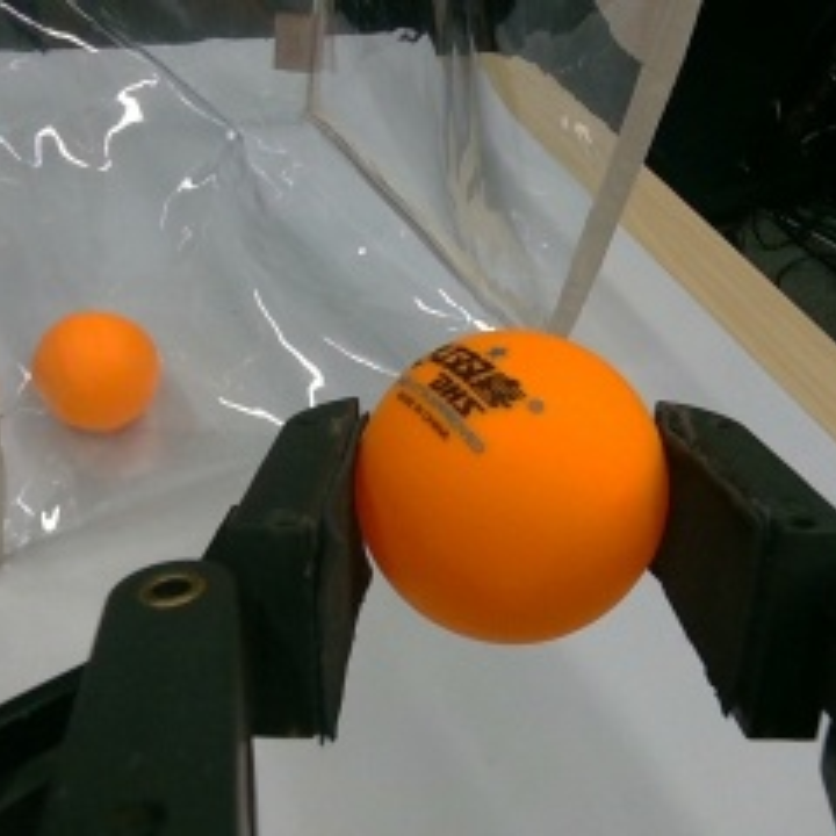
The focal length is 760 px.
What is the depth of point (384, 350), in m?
0.322
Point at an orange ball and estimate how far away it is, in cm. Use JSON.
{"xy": [510, 475], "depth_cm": 7.0}
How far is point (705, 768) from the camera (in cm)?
24.7
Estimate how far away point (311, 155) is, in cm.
39.3
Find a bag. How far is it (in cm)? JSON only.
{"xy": [304, 182], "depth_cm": 37.9}
